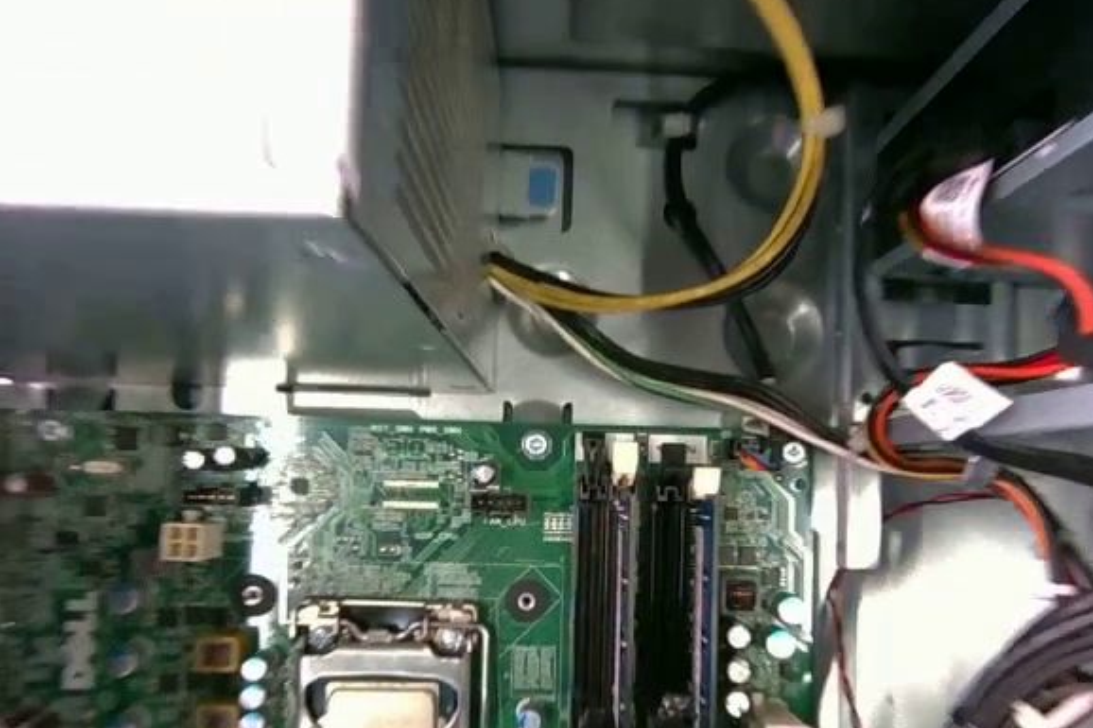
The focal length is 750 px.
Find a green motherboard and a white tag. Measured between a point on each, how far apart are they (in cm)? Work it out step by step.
Green motherboard: at (422, 507), depth ≈ 20.8 cm
White tag: at (954, 396), depth ≈ 14.0 cm
Difference in the image plane ≈ 11.7 cm
Depth difference = 20.8 − 14.0 = 6.8 cm
Total distance = √(difference in the image plane² + depth difference²) = √(11.7² + 6.8²) = 13.5 cm
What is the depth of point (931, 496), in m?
0.227
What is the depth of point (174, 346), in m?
0.150
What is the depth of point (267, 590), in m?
0.205
